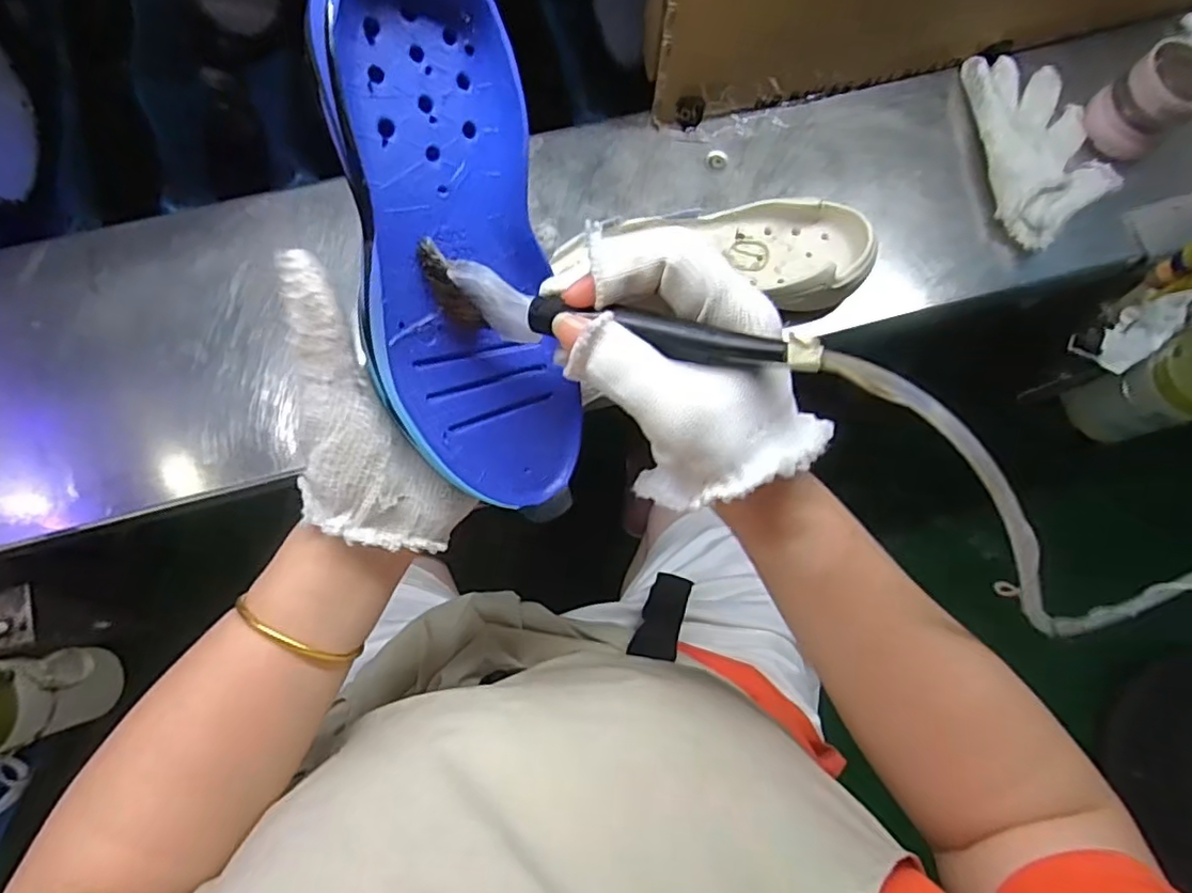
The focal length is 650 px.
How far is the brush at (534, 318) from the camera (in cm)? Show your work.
Opposite edges: (418, 264), (821, 370)
Physical size across the view ≈ 16.2 cm
Size in pixels = √((821 - 418)² + (370 - 264)²) = 417 px
Distance from the camera = focal length × physical size / size in pixels = 650 × 16.2 / 417 = 25.3 cm
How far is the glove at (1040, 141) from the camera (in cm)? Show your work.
Opposite edges: (968, 59), (1063, 227)
Physical size across the view ≈ 16.7 cm
Size in pixels = √((1063 - 968)² + (227 - 59)²) = 193 px
Distance from the camera = focal length × physical size / size in pixels = 650 × 16.7 / 193 = 56.2 cm
